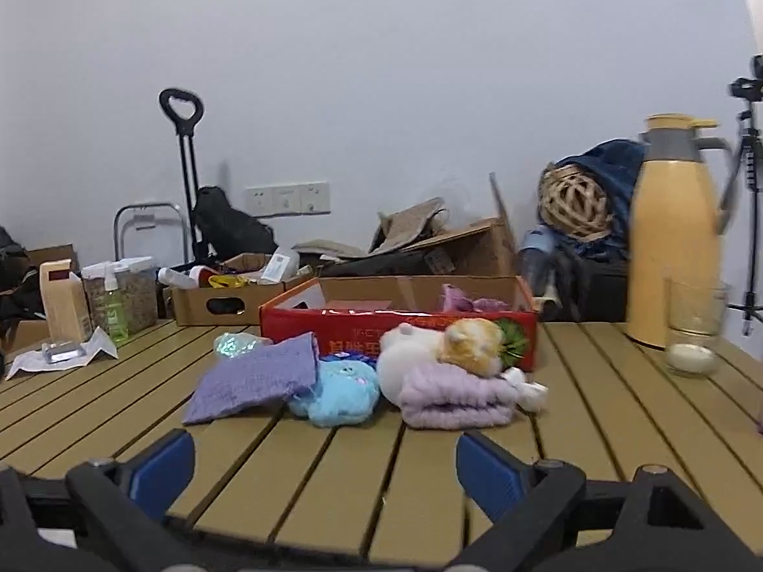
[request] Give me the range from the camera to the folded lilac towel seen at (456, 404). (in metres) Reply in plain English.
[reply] The depth of the folded lilac towel seen at (456, 404) is 0.399 m.
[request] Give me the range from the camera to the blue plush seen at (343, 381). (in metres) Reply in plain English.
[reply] The depth of the blue plush seen at (343, 381) is 0.439 m.
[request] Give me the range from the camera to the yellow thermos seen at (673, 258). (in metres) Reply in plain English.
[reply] The depth of the yellow thermos seen at (673, 258) is 0.492 m.
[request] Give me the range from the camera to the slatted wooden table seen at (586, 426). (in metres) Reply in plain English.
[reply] The depth of the slatted wooden table seen at (586, 426) is 0.373 m.
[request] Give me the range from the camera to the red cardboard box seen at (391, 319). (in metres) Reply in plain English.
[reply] The depth of the red cardboard box seen at (391, 319) is 0.532 m.
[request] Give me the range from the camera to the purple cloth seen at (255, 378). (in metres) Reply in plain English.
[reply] The depth of the purple cloth seen at (255, 378) is 0.452 m.
